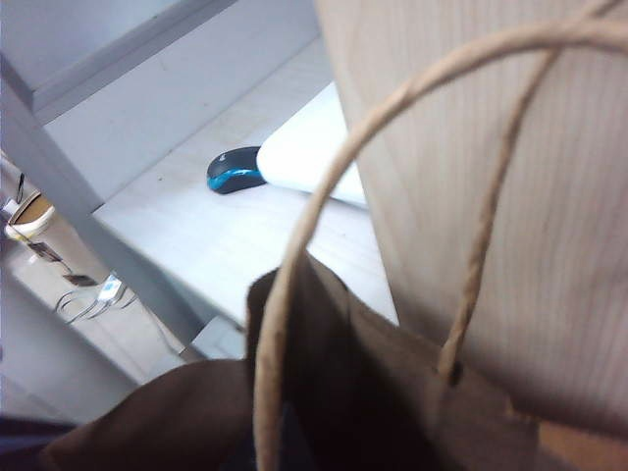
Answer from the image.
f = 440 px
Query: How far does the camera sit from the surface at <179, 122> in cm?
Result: 66.4 cm.
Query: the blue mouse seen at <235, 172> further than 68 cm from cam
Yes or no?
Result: No.
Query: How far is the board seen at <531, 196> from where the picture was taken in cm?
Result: 10.6 cm.
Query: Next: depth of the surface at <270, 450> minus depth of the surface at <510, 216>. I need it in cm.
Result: -2.8 cm.
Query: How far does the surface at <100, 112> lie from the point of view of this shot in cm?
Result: 58.2 cm.
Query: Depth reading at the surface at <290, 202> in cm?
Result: 51.0 cm.
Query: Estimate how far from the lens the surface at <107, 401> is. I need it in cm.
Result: 76.8 cm.
